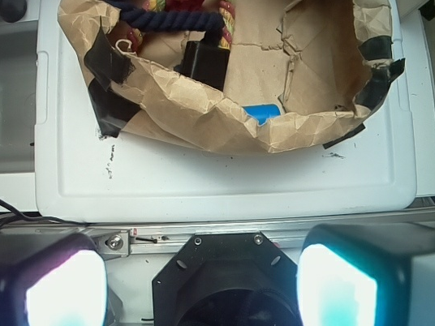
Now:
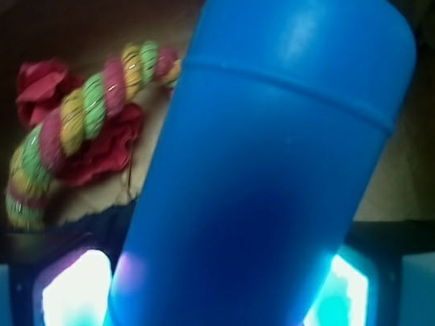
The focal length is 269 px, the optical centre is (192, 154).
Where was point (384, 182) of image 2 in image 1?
[322, 59]
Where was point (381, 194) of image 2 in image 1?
[319, 64]
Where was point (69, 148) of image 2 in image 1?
out of view
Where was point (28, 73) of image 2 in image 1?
out of view
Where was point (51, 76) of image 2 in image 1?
out of view
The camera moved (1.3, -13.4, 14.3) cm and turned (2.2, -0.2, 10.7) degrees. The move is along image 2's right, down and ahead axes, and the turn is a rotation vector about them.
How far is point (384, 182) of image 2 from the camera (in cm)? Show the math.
Match in image 1: (322, 59)
Lens distortion: too large to triangulate
Estimated depth ≈ 14.6 cm
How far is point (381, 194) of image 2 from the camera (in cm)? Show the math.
Match in image 1: (319, 64)
Lens distortion: too large to triangulate
Estimated depth ≈ 14.6 cm
